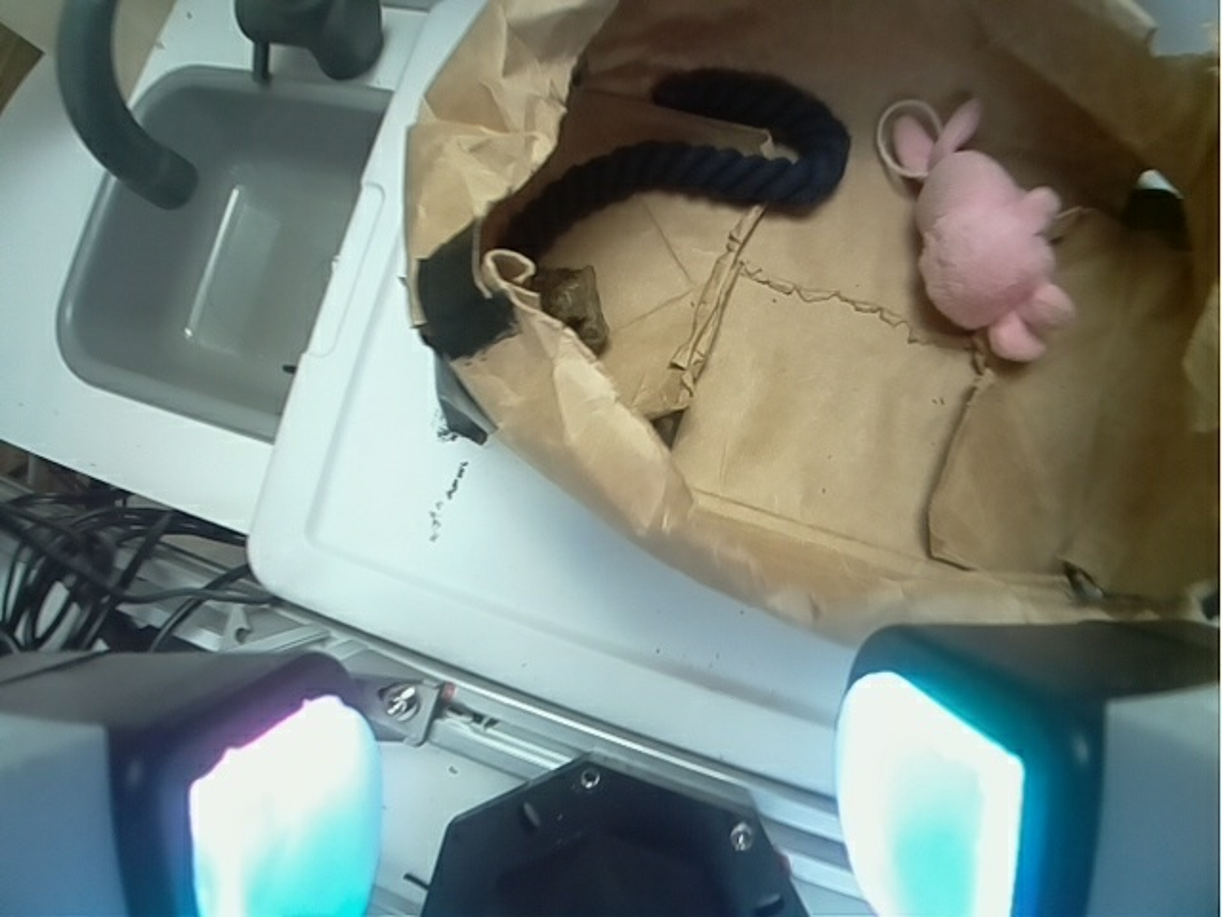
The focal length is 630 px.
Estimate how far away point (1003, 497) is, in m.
0.233
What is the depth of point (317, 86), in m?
0.306
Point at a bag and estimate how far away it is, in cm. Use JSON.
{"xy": [556, 413], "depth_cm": 13.9}
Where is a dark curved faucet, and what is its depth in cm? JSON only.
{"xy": [104, 117], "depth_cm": 20.1}
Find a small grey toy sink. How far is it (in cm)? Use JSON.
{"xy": [210, 266], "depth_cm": 34.2}
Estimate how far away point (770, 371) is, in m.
0.253
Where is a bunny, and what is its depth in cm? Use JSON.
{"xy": [982, 251], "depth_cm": 21.0}
